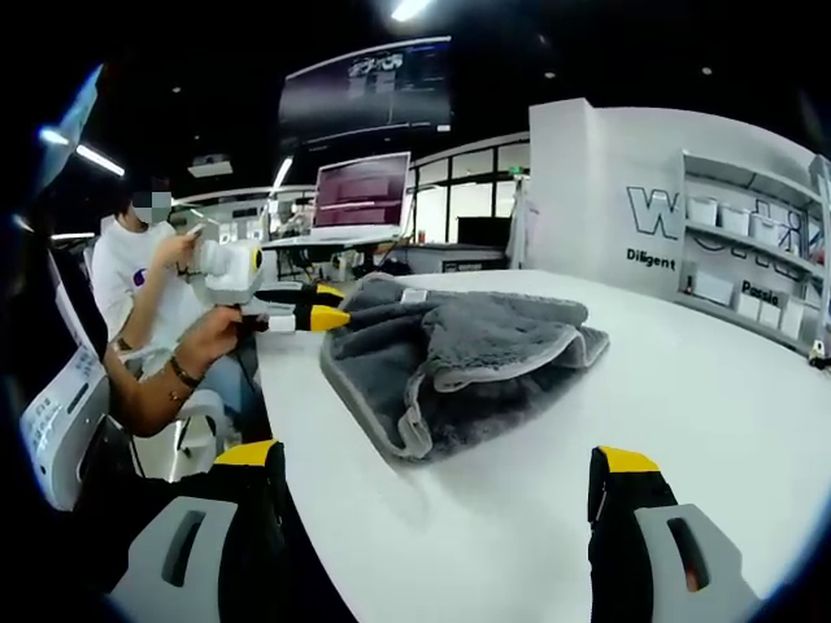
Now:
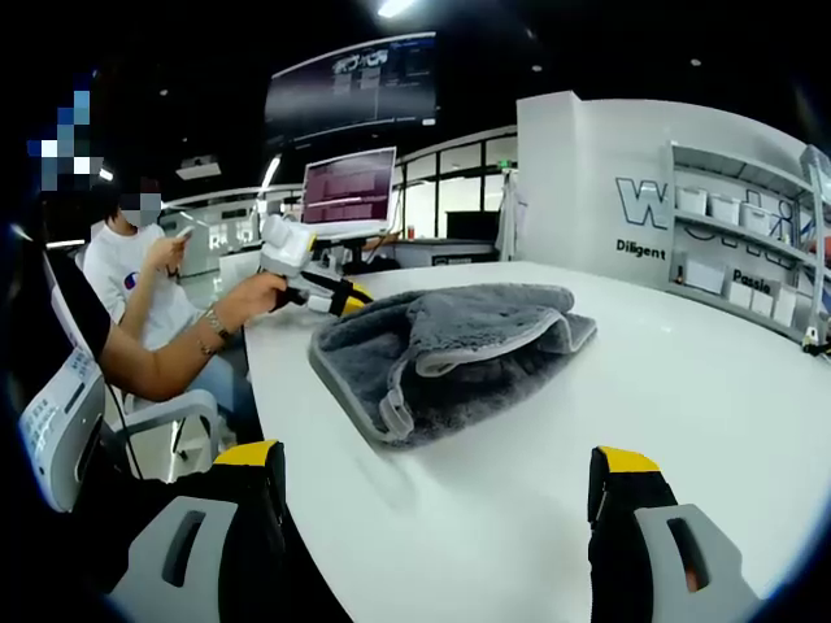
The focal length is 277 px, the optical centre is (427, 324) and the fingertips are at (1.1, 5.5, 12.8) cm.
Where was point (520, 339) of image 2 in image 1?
[540, 358]
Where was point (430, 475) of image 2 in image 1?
[445, 491]
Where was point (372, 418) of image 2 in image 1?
[387, 432]
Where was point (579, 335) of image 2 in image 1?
[593, 349]
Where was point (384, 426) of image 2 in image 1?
[401, 441]
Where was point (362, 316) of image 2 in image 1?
[376, 325]
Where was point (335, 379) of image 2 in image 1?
[349, 390]
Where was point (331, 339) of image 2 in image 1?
[345, 348]
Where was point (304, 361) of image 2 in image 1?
[316, 369]
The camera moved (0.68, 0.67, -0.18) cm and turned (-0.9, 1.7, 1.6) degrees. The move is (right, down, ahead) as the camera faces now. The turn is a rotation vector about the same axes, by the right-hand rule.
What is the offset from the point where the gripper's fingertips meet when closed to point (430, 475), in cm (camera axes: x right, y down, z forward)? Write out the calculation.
Same point in image 1: (445, 491)
Lens distortion: too large to triangulate
Depth by eye ≈ 13.9 cm
Right of the camera ≈ 0.1 cm
Down from the camera ≈ 8.5 cm
From the fingertips = (right, down, depth) - fingertips = (0.1, 8.5, 13.9) - (1.1, 5.5, 12.8) = (-1.0, 3.0, 1.1) cm
Would the fingertips close on that exact spot? no
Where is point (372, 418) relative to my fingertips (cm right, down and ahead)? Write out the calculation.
Same point in image 1: (387, 432)
Lens distortion: small
Corrected for the turn = (387, 432) rotated by (0.9, -1.7, -1.6) degrees = (382, 429)
Parallax in y = 429 - 418 = 11 px
Pixels from centre = 429 - 324 = 105 px
Depth = (focal length × move down - pixels from centre × move ahead) / parallax = (277 × 0.67 - 105 × (-0.18)) / 11 = (185.59 - (-18.9)) / 11 = 204.49 / 11 = 18.6 cm
Right of the camera ≈ -4.0 cm
Down from the camera ≈ 6.7 cm
From the fingertips = (right, down, depth) - fingertips = (-4.0, 6.7, 18.6) - (1.1, 5.5, 12.8) = (-5.1, 1.2, 5.8) cm
Would the fingertips close on that exact spot? no
